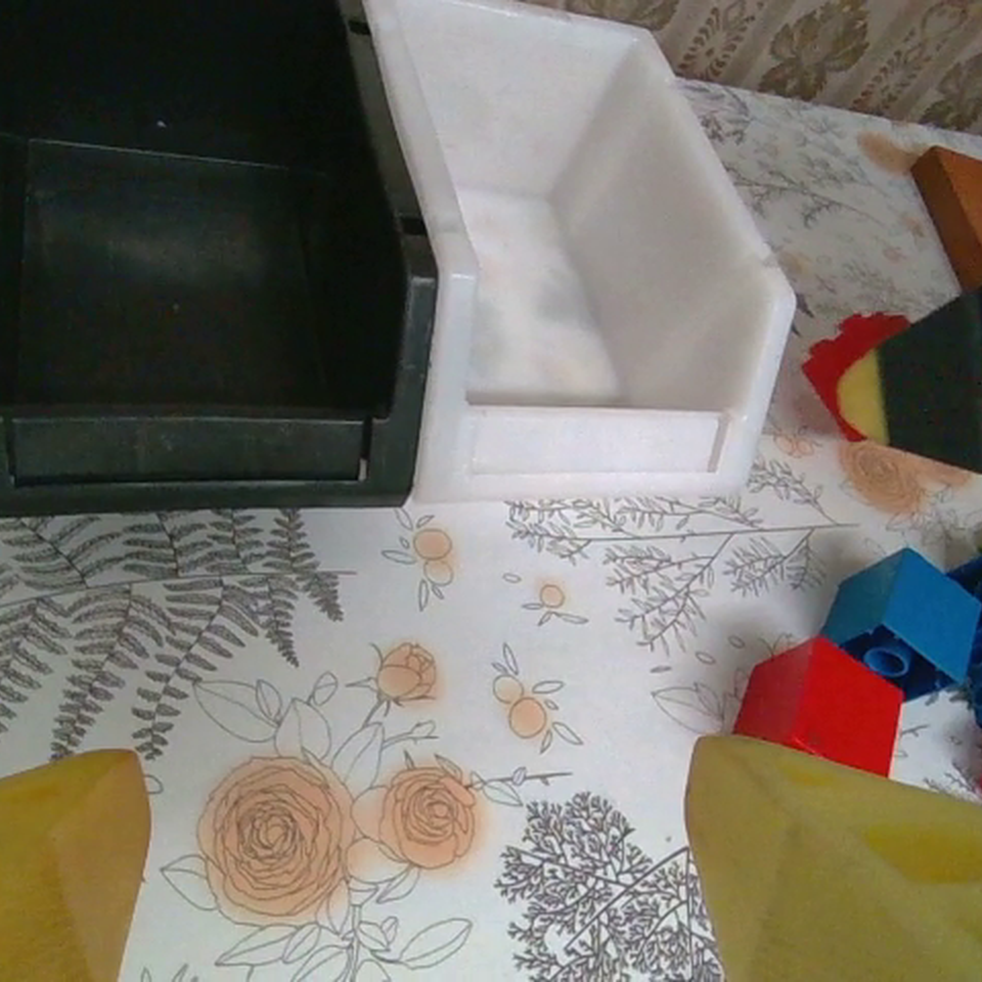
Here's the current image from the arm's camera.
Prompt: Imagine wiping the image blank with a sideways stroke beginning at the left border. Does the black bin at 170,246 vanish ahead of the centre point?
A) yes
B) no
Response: A) yes

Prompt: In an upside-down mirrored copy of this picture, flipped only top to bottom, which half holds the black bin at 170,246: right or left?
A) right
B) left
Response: B) left

